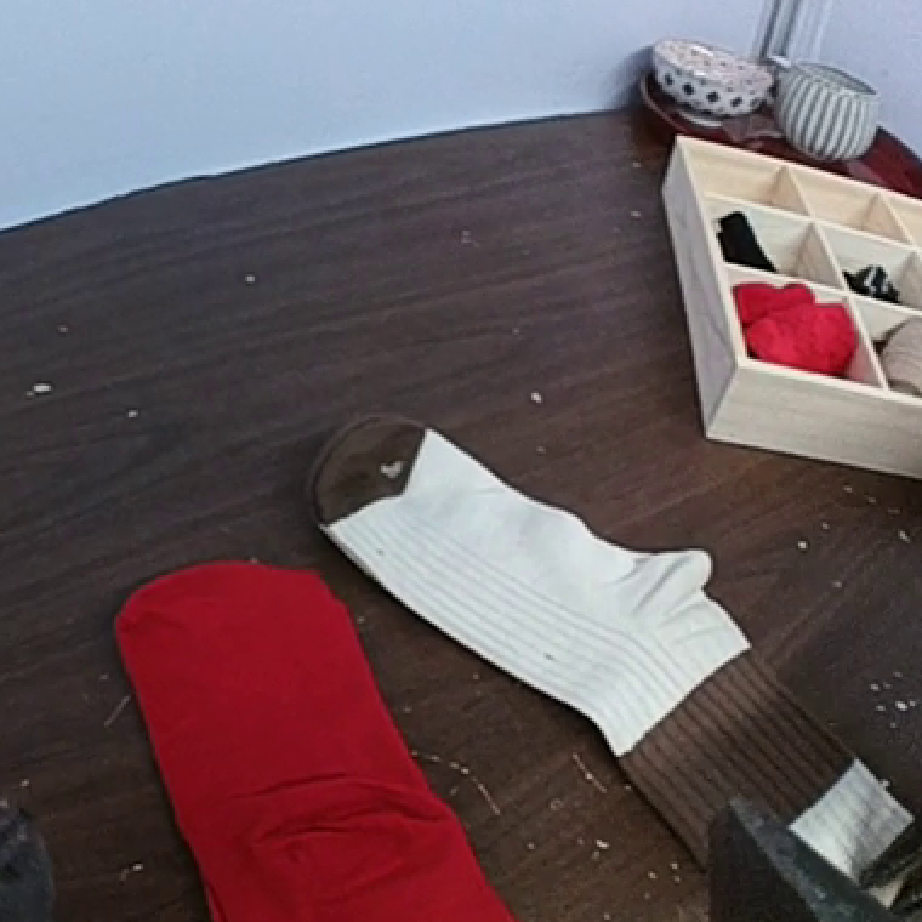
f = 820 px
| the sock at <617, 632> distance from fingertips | 9.1 inches |
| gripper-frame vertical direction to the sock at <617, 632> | down |
